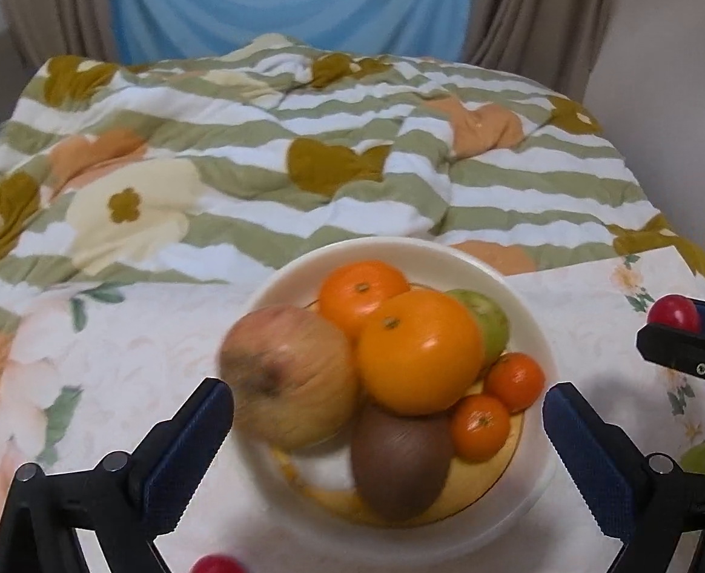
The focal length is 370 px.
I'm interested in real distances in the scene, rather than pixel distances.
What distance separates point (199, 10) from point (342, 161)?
3.352 feet

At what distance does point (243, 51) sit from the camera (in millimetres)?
918

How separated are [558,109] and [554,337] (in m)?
0.851

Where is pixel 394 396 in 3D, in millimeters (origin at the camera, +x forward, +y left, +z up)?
(152, -17, -46)

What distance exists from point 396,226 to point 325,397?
1.149 feet

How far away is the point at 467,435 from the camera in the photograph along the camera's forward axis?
17.3 centimetres

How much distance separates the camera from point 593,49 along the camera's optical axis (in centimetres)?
85.9

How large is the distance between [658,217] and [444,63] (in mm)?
780

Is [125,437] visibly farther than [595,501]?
Yes

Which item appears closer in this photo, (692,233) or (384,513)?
(384,513)

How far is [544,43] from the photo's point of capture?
966 millimetres

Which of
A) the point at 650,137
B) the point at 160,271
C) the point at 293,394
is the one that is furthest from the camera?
the point at 650,137

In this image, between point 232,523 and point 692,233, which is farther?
point 692,233

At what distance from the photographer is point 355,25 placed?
1087 millimetres

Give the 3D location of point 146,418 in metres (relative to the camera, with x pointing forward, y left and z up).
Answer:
(0.205, 0.135, -0.085)

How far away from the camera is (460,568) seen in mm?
156

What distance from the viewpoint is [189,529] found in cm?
16.7

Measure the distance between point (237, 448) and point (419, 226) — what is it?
0.389m

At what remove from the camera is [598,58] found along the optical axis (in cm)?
85.9

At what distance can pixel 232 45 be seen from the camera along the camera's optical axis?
1106 millimetres

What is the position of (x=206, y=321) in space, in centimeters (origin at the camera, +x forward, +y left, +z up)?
(25.0, 10.4, -2.5)

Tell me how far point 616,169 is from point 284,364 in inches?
32.97

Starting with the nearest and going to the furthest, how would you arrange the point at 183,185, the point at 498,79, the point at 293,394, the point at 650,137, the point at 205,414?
the point at 205,414 → the point at 293,394 → the point at 183,185 → the point at 650,137 → the point at 498,79
